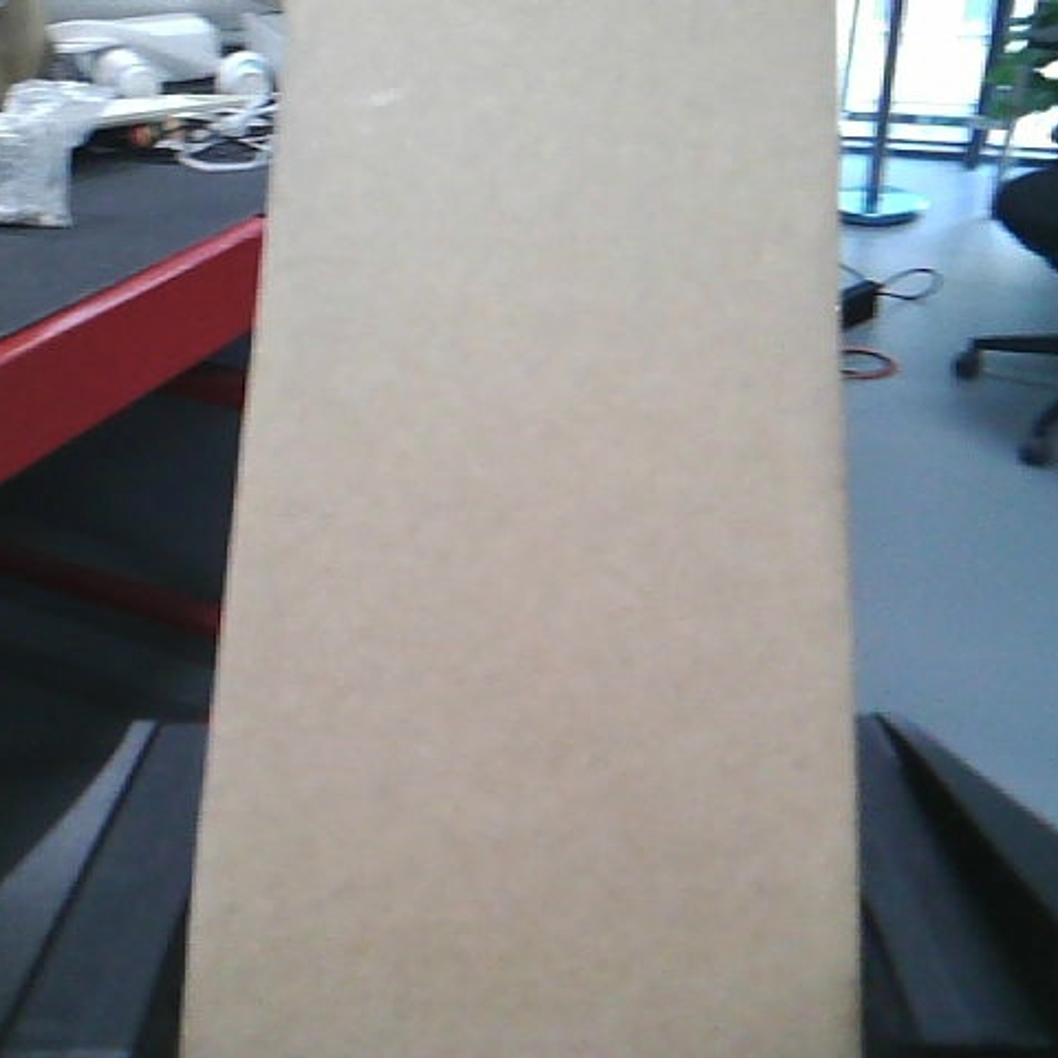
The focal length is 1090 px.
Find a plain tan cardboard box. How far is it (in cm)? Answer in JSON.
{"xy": [530, 810], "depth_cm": 7.9}
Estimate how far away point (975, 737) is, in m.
1.49
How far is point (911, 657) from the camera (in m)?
1.63
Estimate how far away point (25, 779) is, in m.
1.52
